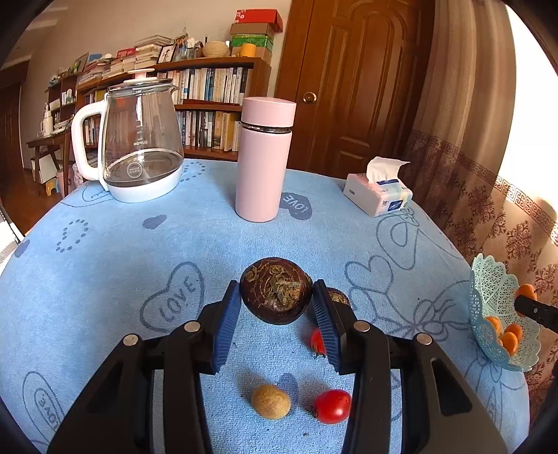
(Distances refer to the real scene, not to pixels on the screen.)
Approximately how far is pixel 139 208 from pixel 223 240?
0.470ft

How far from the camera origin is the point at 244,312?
7.13 inches

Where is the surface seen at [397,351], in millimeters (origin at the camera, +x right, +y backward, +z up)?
(47, -64, -47)

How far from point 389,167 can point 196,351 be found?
43.0 cm

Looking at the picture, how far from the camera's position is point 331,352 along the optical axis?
7.5 centimetres

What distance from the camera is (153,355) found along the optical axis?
0.202ft

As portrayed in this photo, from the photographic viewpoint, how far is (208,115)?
1.006 m

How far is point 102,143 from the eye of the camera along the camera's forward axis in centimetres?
23.1

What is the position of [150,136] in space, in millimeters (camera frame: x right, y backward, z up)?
(-189, -258, 140)

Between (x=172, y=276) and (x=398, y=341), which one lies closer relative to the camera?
(x=398, y=341)

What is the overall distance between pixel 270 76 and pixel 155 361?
130.2 cm

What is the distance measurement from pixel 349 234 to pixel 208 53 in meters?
1.100

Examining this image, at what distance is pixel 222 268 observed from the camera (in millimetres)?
215

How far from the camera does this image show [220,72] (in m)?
0.863

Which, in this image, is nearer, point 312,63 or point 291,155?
point 312,63

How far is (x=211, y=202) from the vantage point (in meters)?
0.311

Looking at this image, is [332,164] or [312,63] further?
[332,164]
